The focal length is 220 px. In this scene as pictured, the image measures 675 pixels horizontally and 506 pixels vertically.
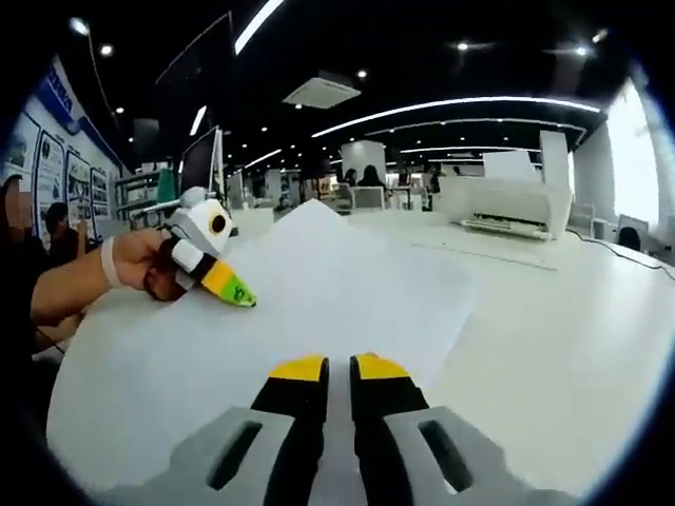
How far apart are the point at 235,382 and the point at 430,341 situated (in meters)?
0.132

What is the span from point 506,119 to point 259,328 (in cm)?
586.3

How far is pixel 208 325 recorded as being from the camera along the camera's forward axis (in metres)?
0.160

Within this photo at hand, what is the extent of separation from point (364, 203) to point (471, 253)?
2824 mm

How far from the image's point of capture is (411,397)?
0.222ft

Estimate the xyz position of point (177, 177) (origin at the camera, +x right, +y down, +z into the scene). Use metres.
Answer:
(-1.144, -0.561, 1.216)

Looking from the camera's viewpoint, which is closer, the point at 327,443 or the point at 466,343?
the point at 327,443

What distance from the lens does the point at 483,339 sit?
0.432 feet

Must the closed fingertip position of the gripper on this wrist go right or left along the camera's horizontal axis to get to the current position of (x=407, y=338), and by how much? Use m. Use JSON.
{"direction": "right", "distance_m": 0.038}

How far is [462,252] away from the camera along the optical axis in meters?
0.350

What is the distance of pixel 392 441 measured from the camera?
0.158ft

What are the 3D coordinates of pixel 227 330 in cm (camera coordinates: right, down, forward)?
(-9.0, 6.0, 15.8)

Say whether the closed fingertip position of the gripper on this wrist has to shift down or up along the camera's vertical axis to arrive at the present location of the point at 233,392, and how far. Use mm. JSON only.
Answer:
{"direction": "down", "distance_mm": 23}

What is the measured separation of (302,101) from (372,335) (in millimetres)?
3975

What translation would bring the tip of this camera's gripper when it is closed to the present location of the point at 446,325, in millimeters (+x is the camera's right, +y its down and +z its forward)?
(74, -1, 27)

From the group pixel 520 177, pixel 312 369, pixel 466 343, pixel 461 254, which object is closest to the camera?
pixel 312 369

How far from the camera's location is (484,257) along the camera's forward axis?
0.316 m

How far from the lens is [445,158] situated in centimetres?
490.7

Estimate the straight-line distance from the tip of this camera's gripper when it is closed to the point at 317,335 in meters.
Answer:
0.037

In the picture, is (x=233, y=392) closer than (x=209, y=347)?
Yes

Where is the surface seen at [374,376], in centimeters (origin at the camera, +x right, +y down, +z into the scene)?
(1.6, 5.1, 8.4)

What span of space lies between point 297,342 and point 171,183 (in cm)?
161.1

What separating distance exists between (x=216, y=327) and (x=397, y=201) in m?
3.732

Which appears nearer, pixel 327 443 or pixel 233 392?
pixel 327 443

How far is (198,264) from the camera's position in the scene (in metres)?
0.170

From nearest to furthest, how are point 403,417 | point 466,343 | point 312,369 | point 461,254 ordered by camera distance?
point 403,417
point 312,369
point 466,343
point 461,254

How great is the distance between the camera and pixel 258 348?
0.462 feet
